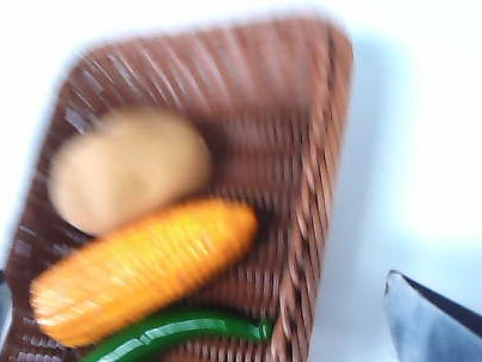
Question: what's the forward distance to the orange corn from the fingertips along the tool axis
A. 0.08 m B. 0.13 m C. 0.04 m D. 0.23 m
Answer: B

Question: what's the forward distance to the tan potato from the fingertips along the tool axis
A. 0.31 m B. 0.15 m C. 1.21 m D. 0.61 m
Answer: B

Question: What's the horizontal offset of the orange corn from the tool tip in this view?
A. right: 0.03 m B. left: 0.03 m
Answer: B

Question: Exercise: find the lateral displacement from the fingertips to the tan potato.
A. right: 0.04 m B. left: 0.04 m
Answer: B

